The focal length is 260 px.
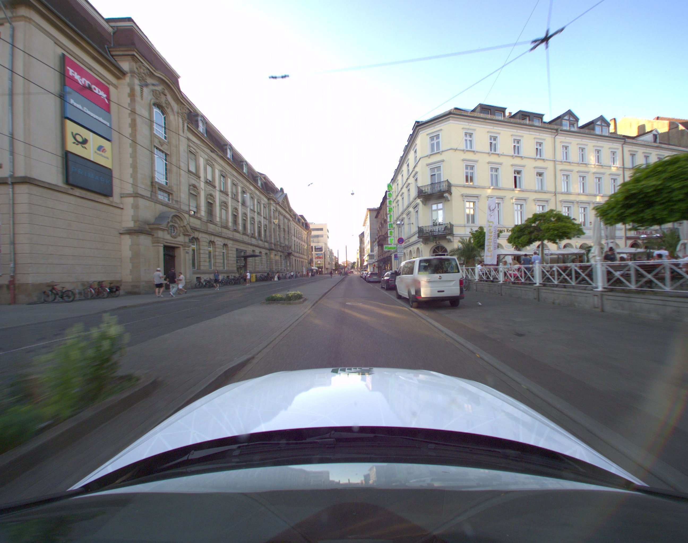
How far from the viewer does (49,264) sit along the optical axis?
593 inches

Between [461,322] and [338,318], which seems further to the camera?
[338,318]

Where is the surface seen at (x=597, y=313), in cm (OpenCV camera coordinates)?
(686, 118, 710)

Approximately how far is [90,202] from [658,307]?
28.0 m

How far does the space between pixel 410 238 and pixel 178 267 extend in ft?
81.0

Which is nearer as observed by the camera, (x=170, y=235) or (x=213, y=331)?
(x=213, y=331)

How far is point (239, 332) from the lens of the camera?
626 cm

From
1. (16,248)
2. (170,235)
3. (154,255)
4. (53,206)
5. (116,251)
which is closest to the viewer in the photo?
(16,248)

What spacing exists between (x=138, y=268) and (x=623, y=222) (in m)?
27.1

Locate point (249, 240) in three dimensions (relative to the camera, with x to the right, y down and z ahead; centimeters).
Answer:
(-1658, -484, 4291)

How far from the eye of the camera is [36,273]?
1444 centimetres

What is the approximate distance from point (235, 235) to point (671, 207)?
40.0 m

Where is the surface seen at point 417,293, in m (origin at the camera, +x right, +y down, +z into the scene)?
(2.52, 0.84, 9.50)

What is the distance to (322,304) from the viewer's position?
11.5 meters

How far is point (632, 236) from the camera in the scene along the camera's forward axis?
3009cm

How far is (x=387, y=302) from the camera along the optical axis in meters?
11.7

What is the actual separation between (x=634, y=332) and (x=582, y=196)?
103ft

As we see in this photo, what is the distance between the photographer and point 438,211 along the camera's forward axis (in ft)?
81.9

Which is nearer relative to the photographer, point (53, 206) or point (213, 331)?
point (213, 331)

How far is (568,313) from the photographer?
7.23m

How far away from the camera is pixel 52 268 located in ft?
49.9

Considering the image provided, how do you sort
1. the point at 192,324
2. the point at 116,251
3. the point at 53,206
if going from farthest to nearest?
1. the point at 116,251
2. the point at 53,206
3. the point at 192,324

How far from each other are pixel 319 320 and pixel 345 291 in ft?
35.0
